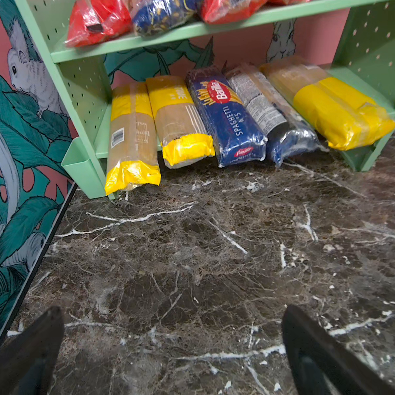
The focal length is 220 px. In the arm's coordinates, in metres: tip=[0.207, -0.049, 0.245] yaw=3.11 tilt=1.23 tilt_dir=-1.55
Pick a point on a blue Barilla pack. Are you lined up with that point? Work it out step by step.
Blue Barilla pack: pixel (225, 116)
Where the gripper would land if it went straight down: (196, 383)
Gap right in the image ≈ 0.074 m
Gap up in the image ≈ 0.271 m
Image right, in the arm's axes = (cos(yaw), sin(yaw)) = (cos(3.11), sin(3.11)) = (-1.000, 0.032)
Image up, in the arm's axes = (-sin(yaw), cos(yaw)) = (-0.032, -1.000)
Move = gap right × image right + gap up × image up = 0.074 × (-1.000, 0.032) + 0.271 × (-0.032, -1.000) = (-0.083, -0.269) m
Target = tip + move = (0.207, -0.049) + (-0.083, -0.269) = (0.124, -0.318) m
Length of the move = √((-0.083)² + (-0.269)²) = 0.282 m
Lined up (within 0.02 m)? 0.282 ≥ 0.02, so no
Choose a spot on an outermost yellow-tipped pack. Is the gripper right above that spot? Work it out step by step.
Outermost yellow-tipped pack: pixel (131, 137)
Where the gripper would land if it went straight down: (196, 383)
Gap right in the image ≈ -0.069 m
Gap up in the image ≈ 0.267 m
Image right, in the arm's axes = (cos(yaw), sin(yaw)) = (cos(3.11), sin(3.11)) = (-1.000, 0.032)
Image up, in the arm's axes = (-sin(yaw), cos(yaw)) = (-0.032, -1.000)
Move = gap right × image right + gap up × image up = -0.069 × (-1.000, 0.032) + 0.267 × (-0.032, -1.000) = (0.060, -0.269) m
Target = tip + move = (0.207, -0.049) + (0.060, -0.269) = (0.267, -0.318) m
Length of the move = √(0.060² + (-0.269)²) = 0.276 m
Lined up (within 0.02 m)? 0.276 ≥ 0.02, so no
